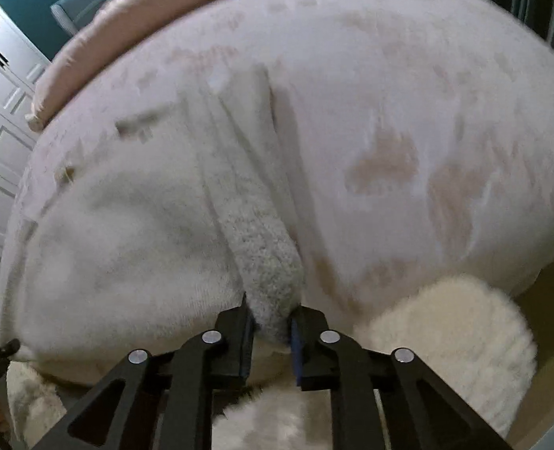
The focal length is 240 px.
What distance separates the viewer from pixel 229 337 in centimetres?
8.1

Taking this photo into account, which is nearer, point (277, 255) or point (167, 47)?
point (277, 255)

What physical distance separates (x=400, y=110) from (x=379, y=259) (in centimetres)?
13.9

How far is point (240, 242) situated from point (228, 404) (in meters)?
0.13

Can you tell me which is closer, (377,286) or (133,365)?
(133,365)

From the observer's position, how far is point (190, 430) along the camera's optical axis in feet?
0.12

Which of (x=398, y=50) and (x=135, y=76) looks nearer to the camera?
(x=398, y=50)

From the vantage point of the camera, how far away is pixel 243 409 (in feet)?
0.46

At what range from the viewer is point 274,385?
0.14 meters

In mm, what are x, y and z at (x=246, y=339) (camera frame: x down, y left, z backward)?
(42, 11, -82)

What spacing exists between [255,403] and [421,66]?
366 mm

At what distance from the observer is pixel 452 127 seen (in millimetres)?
163

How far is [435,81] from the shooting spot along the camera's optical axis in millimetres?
188

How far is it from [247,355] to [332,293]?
0.300 ft

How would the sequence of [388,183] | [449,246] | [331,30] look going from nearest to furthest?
1. [449,246]
2. [388,183]
3. [331,30]

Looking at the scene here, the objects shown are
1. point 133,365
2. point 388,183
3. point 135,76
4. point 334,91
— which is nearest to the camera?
point 133,365

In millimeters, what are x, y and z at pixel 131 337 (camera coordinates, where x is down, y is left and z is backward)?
(70, 91, -121)

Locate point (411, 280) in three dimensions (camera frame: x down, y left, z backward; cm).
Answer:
(3.6, -8.9, -14.1)

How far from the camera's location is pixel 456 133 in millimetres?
160

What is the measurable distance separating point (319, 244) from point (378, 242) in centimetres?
4.0

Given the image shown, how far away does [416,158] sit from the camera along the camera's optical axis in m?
0.16

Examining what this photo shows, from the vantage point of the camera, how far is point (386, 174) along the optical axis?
167 millimetres

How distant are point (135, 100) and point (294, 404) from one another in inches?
18.74
